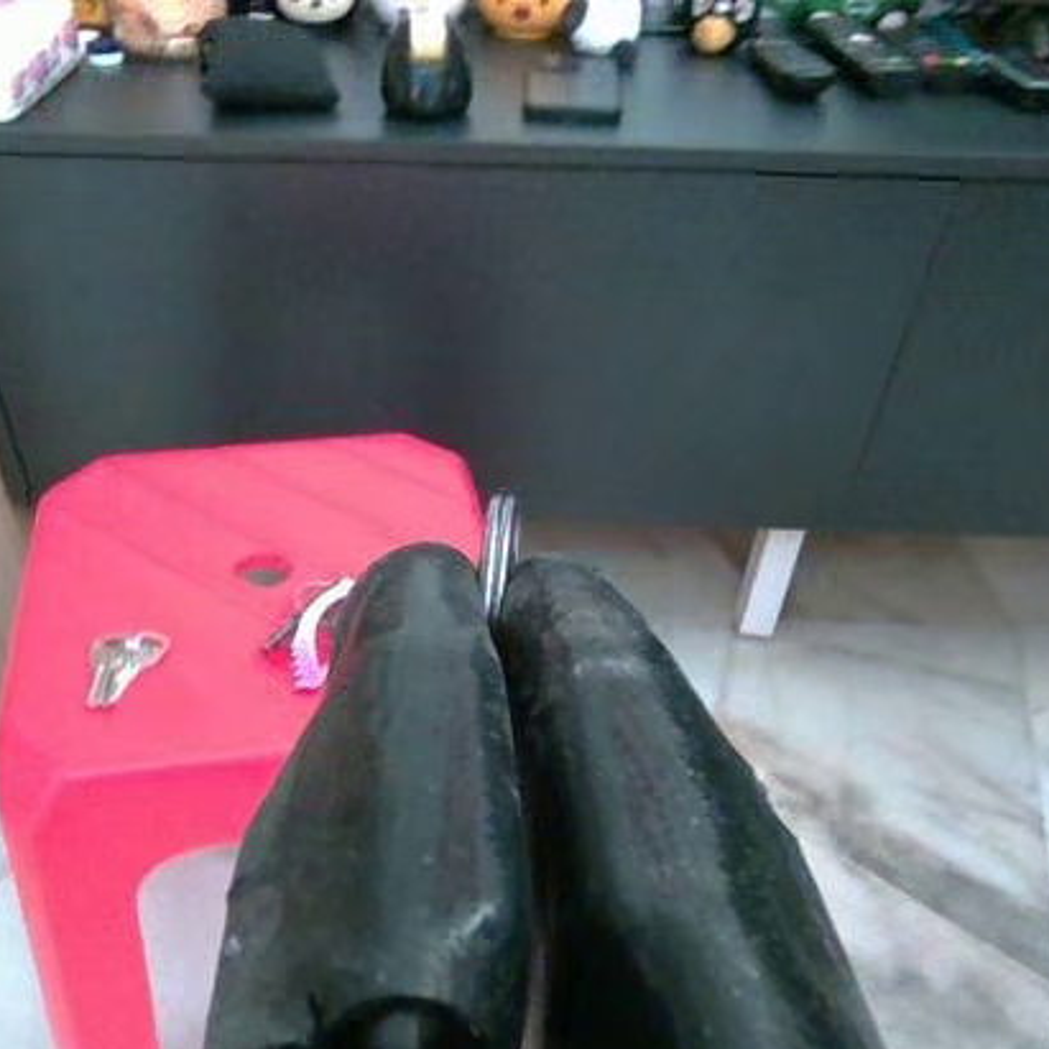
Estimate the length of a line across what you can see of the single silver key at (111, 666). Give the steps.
Physical size ≈ 4.2 cm
Endpoints: (89, 689), (147, 631)
Size in the image = √((147 − 89)² + (689 − 631)²) = 82 px
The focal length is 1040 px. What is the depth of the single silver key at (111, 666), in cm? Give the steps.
Distance = focal length × physical size ÷ size in the image = 1040 × 4.2 ÷ 82 = 53.3 cm
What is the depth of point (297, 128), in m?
0.796
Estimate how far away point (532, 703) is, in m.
0.071
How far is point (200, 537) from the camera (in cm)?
60.8
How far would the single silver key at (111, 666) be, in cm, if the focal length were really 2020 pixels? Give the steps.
Distance = focal length × physical size ÷ size in the image = 2020 × 4.2 ÷ 82 = 103.5 cm
